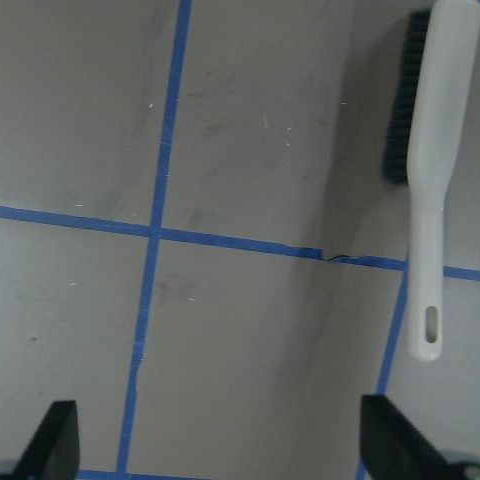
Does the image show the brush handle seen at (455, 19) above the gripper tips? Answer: yes
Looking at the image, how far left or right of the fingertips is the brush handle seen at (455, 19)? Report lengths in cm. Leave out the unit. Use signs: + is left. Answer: -18.9
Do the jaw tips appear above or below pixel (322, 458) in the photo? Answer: above
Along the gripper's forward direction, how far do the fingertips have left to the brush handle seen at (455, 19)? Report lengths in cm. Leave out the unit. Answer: 20.4
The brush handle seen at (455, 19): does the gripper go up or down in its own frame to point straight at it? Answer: up
